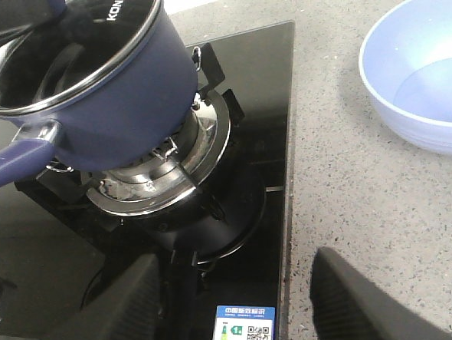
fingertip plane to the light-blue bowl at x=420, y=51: 24 cm
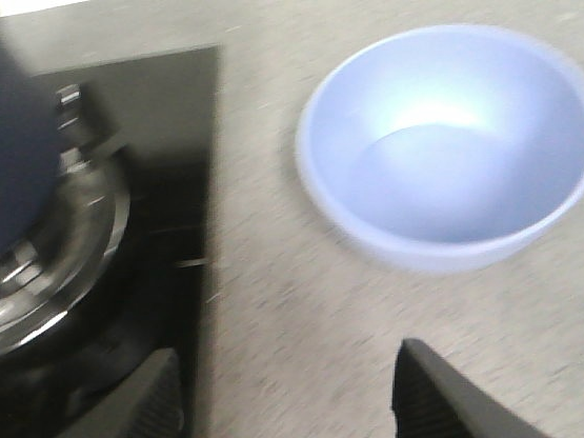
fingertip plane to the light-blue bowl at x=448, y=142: 24 cm
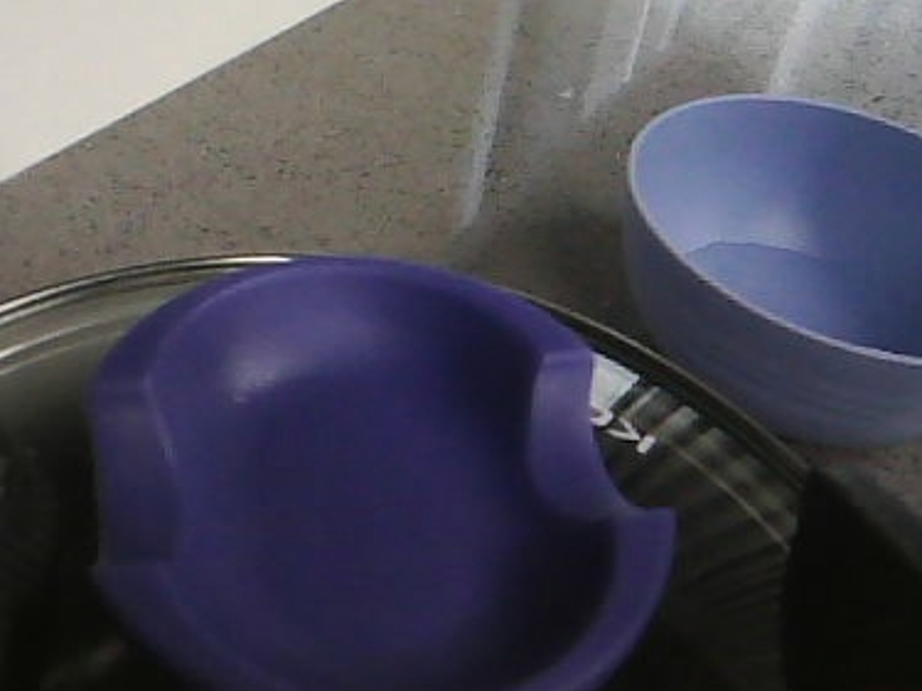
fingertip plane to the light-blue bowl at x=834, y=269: 34 cm
